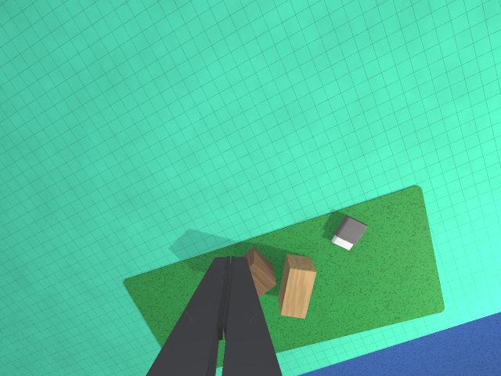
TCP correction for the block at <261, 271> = Right: 2.5 cm / down: 13.7 cm
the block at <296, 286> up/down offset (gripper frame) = Down: 16.6 cm
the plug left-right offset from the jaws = Right: 15.1 cm
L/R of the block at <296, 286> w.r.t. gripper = Right
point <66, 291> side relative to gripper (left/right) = Left
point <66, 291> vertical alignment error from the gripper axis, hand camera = Down: 22.8 cm
